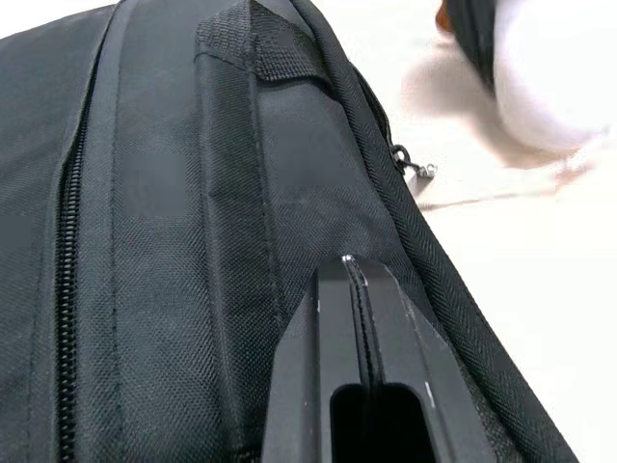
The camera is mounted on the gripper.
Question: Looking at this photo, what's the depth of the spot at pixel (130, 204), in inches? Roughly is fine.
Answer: I'd say 4 in.

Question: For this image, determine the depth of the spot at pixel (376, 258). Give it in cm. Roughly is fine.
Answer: Roughly 11 cm.

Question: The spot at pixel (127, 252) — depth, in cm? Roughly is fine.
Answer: Roughly 10 cm.

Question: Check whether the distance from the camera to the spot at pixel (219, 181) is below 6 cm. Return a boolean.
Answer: False

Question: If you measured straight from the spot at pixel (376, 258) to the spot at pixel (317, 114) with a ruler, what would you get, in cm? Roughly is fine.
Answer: ~5 cm

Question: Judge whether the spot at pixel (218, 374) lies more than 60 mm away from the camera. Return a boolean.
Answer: True

